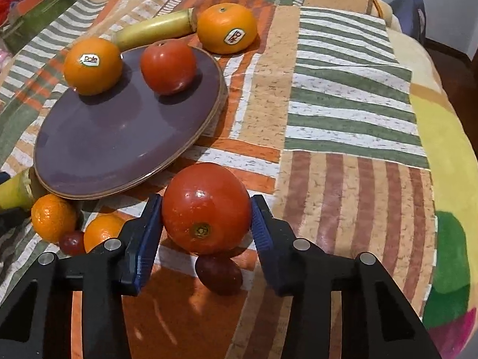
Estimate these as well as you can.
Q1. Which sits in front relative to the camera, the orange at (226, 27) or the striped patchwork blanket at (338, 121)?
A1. the striped patchwork blanket

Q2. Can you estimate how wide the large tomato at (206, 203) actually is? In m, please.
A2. roughly 0.042 m

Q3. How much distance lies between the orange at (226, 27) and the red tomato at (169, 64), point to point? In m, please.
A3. roughly 0.072 m

